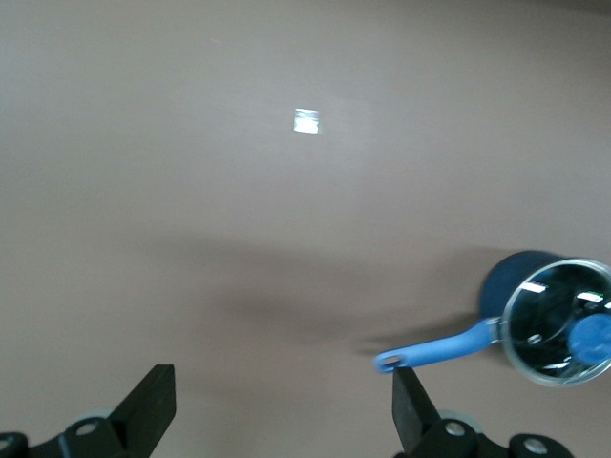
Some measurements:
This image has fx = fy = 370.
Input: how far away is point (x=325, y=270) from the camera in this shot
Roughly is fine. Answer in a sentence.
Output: It's roughly 54 cm from the lens.
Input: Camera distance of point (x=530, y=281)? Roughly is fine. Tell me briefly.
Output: Approximately 49 cm.
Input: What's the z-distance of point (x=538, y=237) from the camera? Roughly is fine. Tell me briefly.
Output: 55 cm.
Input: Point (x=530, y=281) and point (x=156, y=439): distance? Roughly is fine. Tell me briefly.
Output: About 50 cm, straight-line.
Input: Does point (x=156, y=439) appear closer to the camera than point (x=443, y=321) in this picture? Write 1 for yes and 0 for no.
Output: 1
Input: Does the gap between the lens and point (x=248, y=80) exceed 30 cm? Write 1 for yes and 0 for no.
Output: 1
